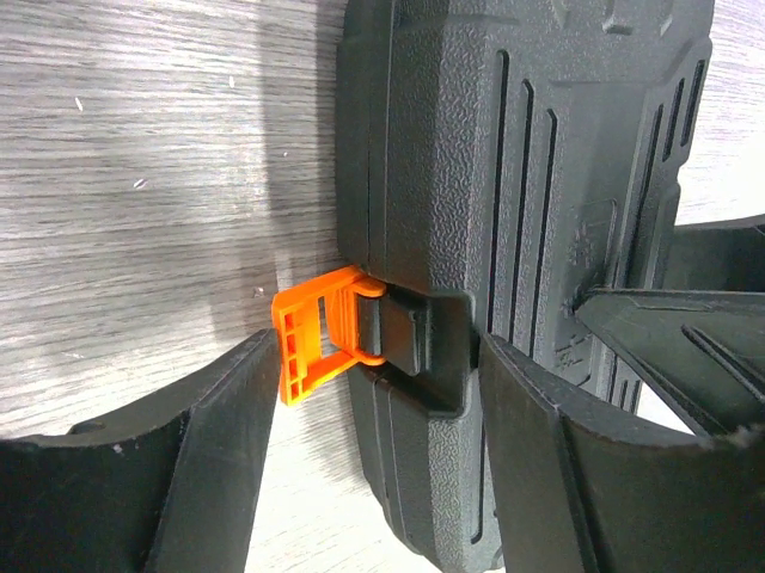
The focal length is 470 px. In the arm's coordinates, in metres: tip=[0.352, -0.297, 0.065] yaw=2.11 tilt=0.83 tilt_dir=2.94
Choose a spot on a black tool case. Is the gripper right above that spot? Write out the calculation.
Black tool case: at (516, 134)
Going straight down, the gripper lands at: (350, 327)
Gap right in the picture ~ 0.029 m
Gap up in the picture ~ 0.063 m
Picture right, in the arm's axes = (cos(yaw), sin(yaw)) = (cos(2.11), sin(2.11)) = (-0.513, 0.858)
Picture up, in the arm's axes = (-sin(yaw), cos(yaw)) = (-0.858, -0.513)
Move = gap right * picture right + gap up * picture up = 0.029 * (-0.513, 0.858) + 0.063 * (-0.858, -0.513) = (-0.069, -0.007) m
Goal = tip + move = (0.352, -0.297) + (-0.069, -0.007) = (0.283, -0.304) m
Length of the move = sqrt((-0.069)**2 + (-0.007)**2) = 0.069 m
Lined up (within 0.02 m)? 0.069 >= 0.02, so no
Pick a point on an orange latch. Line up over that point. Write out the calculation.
Orange latch: at (306, 369)
Going straight down, the gripper lands at: (350, 327)
Gap right in the picture ~ -0.017 m
Gap up in the picture ~ -0.011 m
Picture right, in the arm's axes = (cos(yaw), sin(yaw)) = (cos(2.11), sin(2.11)) = (-0.513, 0.858)
Picture up, in the arm's axes = (-sin(yaw), cos(yaw)) = (-0.858, -0.513)
Move = gap right * picture right + gap up * picture up = -0.017 * (-0.513, 0.858) + (-0.011) * (-0.858, -0.513) = (0.018, -0.009) m
Goal = tip + move = (0.352, -0.297) + (0.018, -0.009) = (0.370, -0.306) m
Length of the move = sqrt(0.018**2 + (-0.009)**2) = 0.02012 m
Lined up to begin with (within 0.02 m)? 0.02012 >= 0.02, so no
